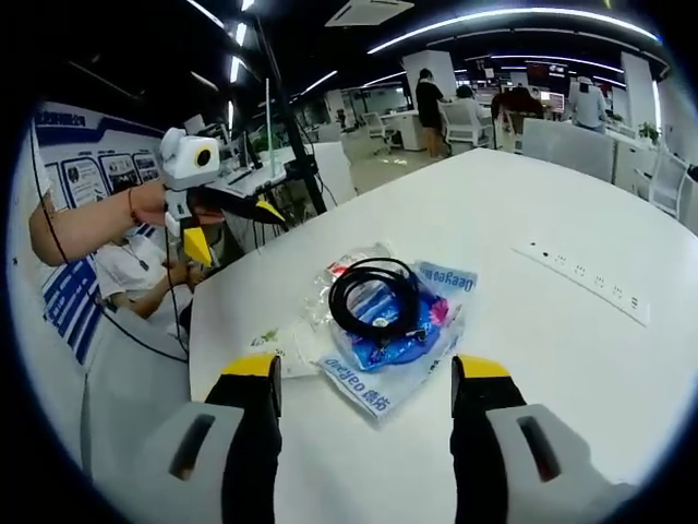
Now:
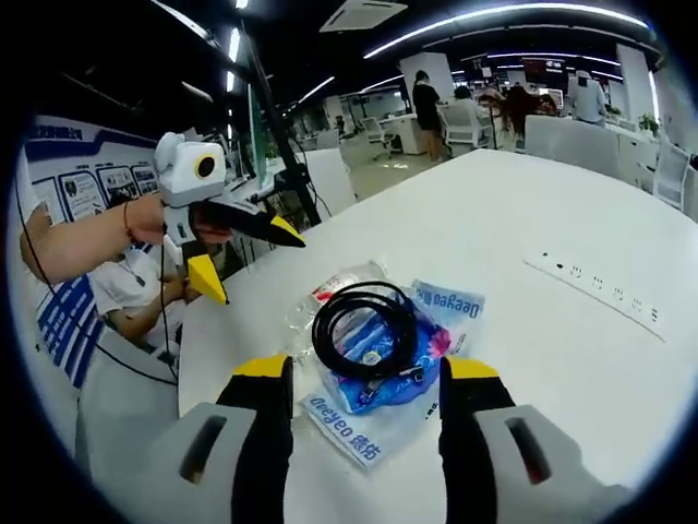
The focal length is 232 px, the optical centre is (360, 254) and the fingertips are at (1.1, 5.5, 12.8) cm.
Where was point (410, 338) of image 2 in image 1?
[414, 307]
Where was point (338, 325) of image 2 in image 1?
[351, 295]
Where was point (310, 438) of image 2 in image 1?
[327, 393]
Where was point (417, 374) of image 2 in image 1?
[420, 335]
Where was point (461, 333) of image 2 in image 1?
[458, 303]
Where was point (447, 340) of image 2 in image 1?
[445, 307]
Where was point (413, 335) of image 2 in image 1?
[416, 304]
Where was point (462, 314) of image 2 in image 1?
[458, 289]
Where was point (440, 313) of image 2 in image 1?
[439, 287]
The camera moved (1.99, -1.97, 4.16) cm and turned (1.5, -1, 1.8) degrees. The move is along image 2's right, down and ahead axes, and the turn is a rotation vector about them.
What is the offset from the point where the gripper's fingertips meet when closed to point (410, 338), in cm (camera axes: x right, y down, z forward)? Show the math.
In image 1: (414, 307)
Lens distortion: too large to triangulate
Depth: about 21.7 cm
Right of the camera: about 5.0 cm
Down from the camera: about 8.4 cm
Offset = (right, down, depth) - fingertips = (5.0, 8.4, 21.7) - (1.1, 5.5, 12.8) = (3.9, 2.9, 8.9) cm
Is that point where the fingertips would close? no
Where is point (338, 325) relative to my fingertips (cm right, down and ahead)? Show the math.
In image 1: (351, 295)
Lens distortion: too large to triangulate
Depth: about 26.0 cm
Right of the camera: about -2.6 cm
Down from the camera: about 8.3 cm
Offset = (right, down, depth) - fingertips = (-2.6, 8.3, 26.0) - (1.1, 5.5, 12.8) = (-3.7, 2.8, 13.2) cm
Is that point where the fingertips would close? no
